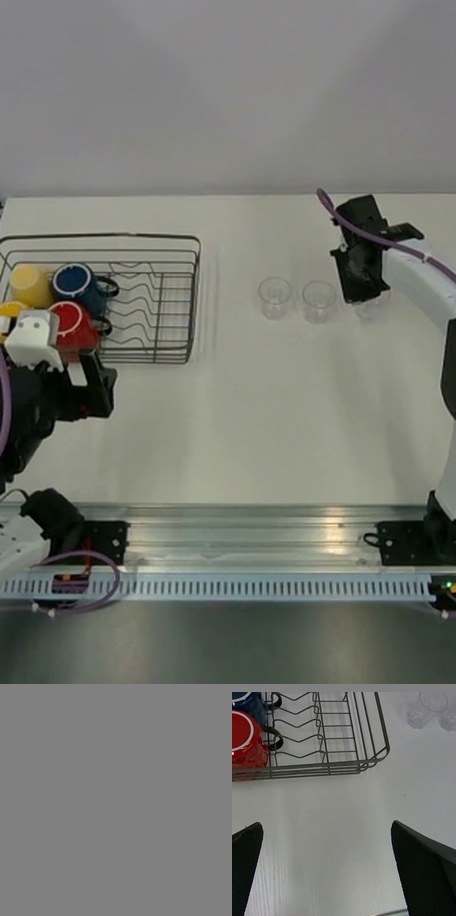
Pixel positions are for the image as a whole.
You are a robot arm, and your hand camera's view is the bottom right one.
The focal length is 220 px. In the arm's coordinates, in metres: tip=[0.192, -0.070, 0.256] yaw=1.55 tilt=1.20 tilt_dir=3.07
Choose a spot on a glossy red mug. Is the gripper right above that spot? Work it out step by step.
Glossy red mug: at (233, 738)
Going straight down, the gripper lands at: (307, 853)
Offset right in the image ≈ -0.116 m
Offset up in the image ≈ 0.153 m
Image right, in the arm's axes = (cos(yaw), sin(yaw)) = (cos(1.55), sin(1.55)) = (0.021, 1.000)
Image up, in the arm's axes = (-sin(yaw), cos(yaw)) = (-1.000, 0.021)
Move = offset right × image right + offset up × image up = -0.116 × (0.021, 1.000) + 0.153 × (-1.000, 0.021) = (-0.155, -0.113) m
New position = tip + move = (0.192, -0.070) + (-0.155, -0.113) = (0.037, -0.183) m
Length of the move = √((-0.155)² + (-0.113)²) = 0.192 m
Lined up (within 0.02 m)? 0.192 ≥ 0.02, so no
